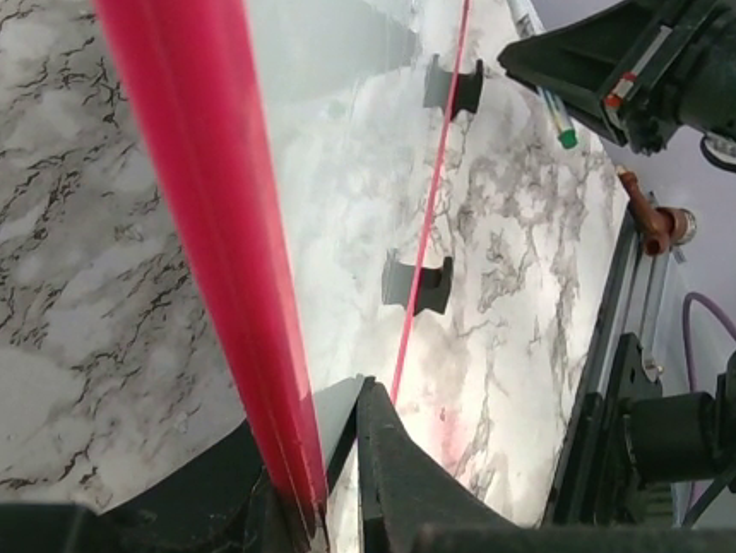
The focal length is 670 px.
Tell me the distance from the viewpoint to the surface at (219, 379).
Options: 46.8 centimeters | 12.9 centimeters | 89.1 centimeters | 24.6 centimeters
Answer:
24.6 centimeters
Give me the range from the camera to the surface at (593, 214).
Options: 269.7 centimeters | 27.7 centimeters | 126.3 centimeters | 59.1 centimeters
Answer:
59.1 centimeters
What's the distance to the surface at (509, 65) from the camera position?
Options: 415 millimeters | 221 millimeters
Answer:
415 millimeters
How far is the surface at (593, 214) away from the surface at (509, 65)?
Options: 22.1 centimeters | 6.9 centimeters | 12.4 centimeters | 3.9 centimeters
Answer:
22.1 centimeters
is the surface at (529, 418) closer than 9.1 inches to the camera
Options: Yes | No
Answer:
No
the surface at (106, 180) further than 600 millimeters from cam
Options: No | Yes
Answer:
No
